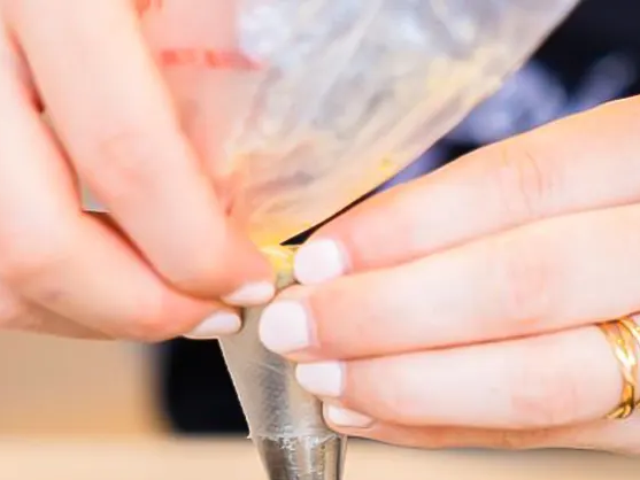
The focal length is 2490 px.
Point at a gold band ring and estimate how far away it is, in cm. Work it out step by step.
Location: (631, 365)
Edges: (625, 317), (637, 411)
Size in pixels = sqrt((637 - 625)^2 + (411 - 317)^2) = 95 px
Physical size: about 1.7 cm
Depth = focal length * physical size / size in pixels = 2490 * 1.7 / 95 = 44.6 cm
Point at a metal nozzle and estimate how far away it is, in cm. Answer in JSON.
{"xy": [286, 419], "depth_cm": 45.1}
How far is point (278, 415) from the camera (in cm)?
45.1
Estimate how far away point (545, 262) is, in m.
0.433
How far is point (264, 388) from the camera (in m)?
0.447
